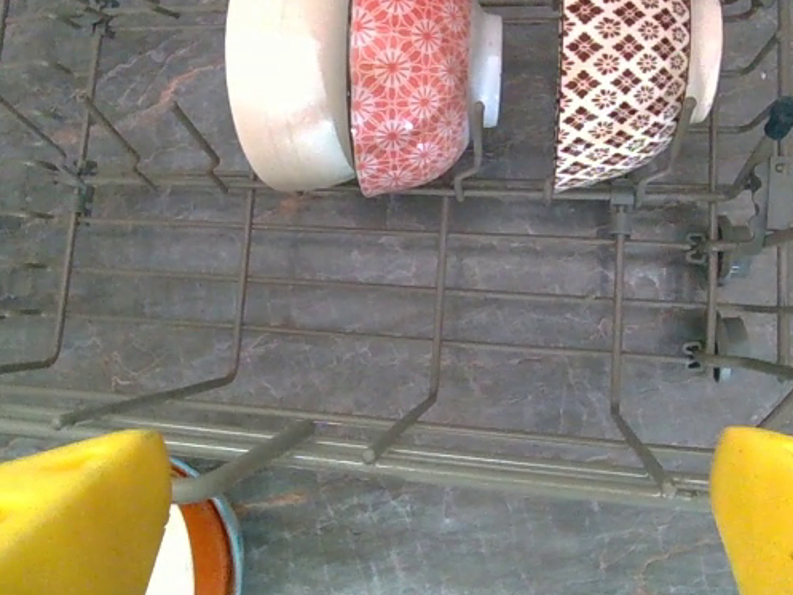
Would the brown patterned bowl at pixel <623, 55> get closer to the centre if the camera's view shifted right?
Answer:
Yes
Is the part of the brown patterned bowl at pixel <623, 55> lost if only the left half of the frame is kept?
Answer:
Yes
